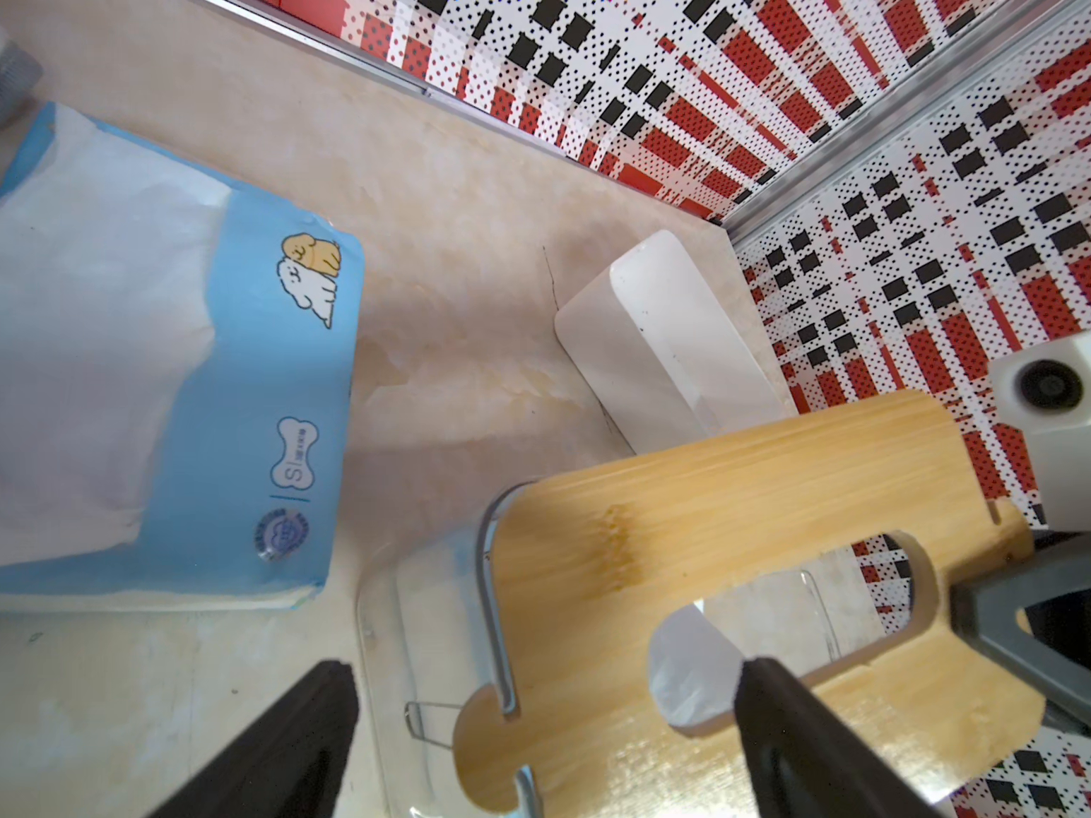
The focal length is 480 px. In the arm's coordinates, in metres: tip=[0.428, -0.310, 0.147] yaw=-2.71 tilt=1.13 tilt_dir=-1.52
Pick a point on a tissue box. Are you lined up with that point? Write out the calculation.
Tissue box: pixel (231, 545)
Going straight down, the gripper lands at: (501, 691)
Error right in the image ≈ -0.053 m
Error up in the image ≈ 0.035 m
Image right, in the arm's axes = (cos(yaw), sin(yaw)) = (cos(-2.71), sin(-2.71)) = (-0.908, -0.418)
Image up, in the arm's axes = (-sin(yaw), cos(yaw)) = (0.418, -0.908)
Move = error right × image right + error up × image up = -0.053 × (-0.908, -0.418) + 0.035 × (0.418, -0.908) = (0.063, -0.010) m
Goal = tip + move = (0.428, -0.310) + (0.063, -0.010) = (0.491, -0.320) m
Distance to move = √(0.063² + (-0.010)²) = 0.064 m
Lined up (within 0.02 m)? 0.064 ≥ 0.02, so no
